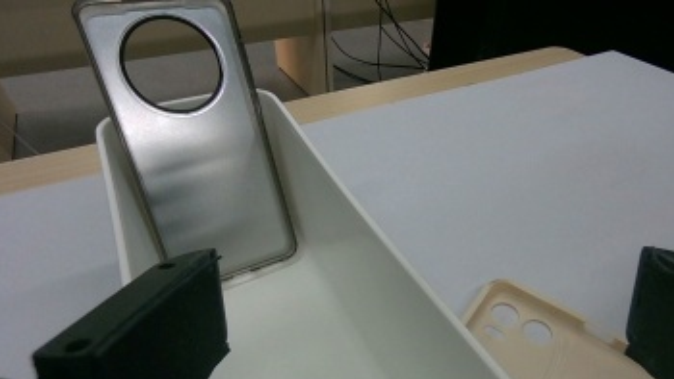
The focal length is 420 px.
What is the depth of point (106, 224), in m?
0.307
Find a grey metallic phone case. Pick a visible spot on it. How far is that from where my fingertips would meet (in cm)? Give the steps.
Where the fingertips would meet: pixel (427, 258), depth ~ 11.4 cm
Grey metallic phone case: pixel (199, 149), depth ~ 24.7 cm
Ahead = object depth - fingertip depth = 24.7 - 11.4 = 13.3 cm
Right of the fingertips ~ -12.4 cm
Down from the fingertips ~ -5.6 cm
Distance = sqrt(ahead**2 + right**2 + down**2) = sqrt(13.3**2 + (-12.4)**2 + (-5.6)**2) = 19.0 cm
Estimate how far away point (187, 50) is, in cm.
147.2
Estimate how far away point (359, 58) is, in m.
2.210
